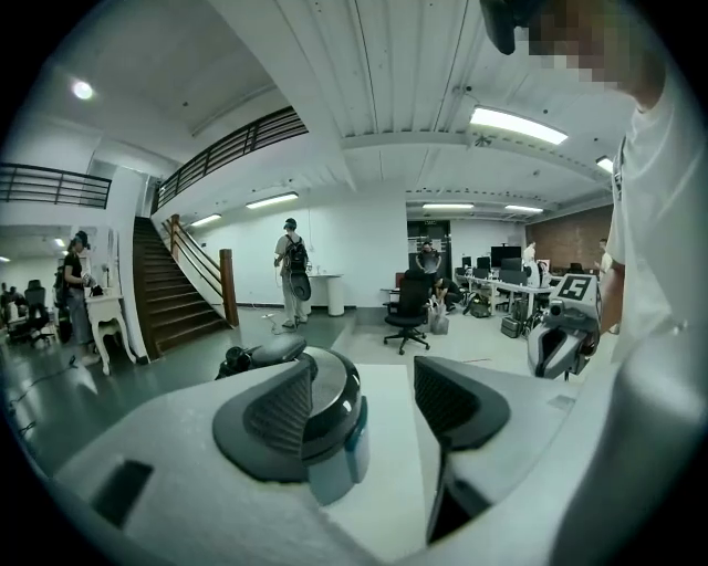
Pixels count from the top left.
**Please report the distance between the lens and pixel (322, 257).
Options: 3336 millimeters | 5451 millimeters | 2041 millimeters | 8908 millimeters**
3336 millimeters

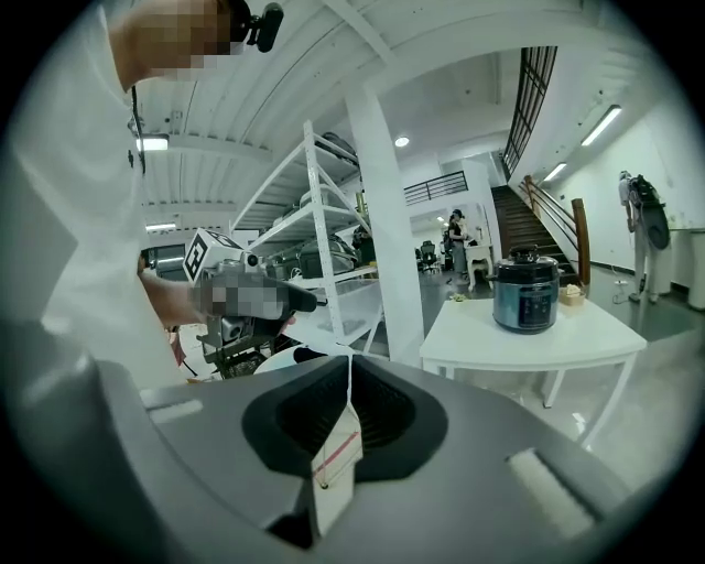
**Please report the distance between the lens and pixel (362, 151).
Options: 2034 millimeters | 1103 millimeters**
1103 millimeters

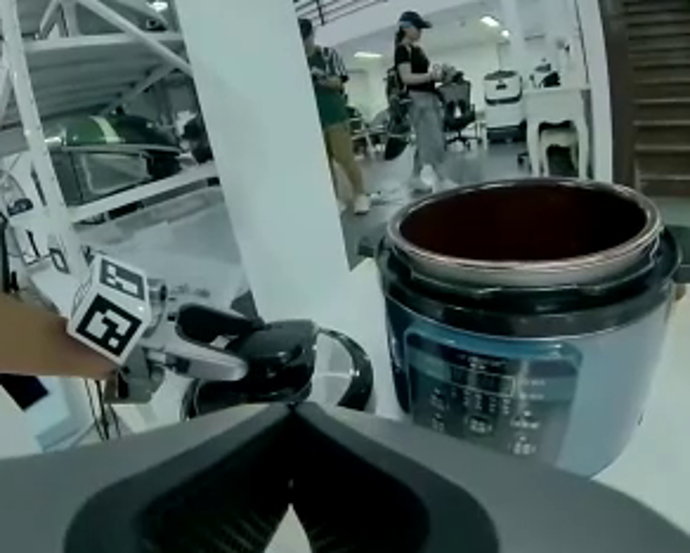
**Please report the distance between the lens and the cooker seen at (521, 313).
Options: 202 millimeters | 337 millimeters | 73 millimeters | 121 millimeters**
202 millimeters

